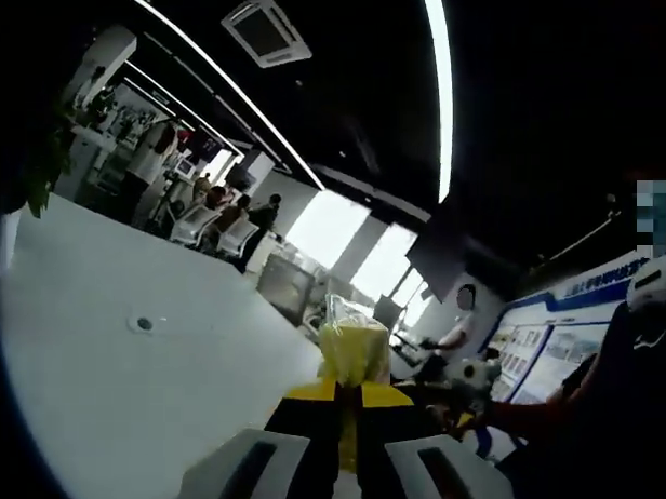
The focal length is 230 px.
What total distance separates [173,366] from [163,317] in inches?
6.47

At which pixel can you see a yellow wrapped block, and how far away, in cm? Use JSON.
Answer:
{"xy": [353, 352], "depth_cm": 10.9}

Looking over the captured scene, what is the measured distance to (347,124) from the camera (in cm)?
313.2

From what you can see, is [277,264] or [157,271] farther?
[277,264]

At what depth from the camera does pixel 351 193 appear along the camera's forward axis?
5.398 metres

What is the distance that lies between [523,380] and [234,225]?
3.711 meters

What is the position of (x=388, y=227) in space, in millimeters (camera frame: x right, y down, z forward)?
(1224, -499, 4948)

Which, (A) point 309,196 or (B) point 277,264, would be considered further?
(A) point 309,196

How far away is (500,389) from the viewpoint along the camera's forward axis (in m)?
1.587

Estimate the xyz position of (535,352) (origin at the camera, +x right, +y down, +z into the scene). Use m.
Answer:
(1.974, 0.965, 1.391)

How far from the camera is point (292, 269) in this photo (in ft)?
5.225

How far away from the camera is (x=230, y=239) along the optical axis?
2853 millimetres

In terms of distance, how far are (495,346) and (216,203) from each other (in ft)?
13.473

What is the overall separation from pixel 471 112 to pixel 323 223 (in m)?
4.262

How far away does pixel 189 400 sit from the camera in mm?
279

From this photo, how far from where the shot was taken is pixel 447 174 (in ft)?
6.741

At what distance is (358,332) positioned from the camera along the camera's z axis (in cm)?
11.5

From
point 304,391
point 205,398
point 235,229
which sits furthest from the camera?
point 235,229
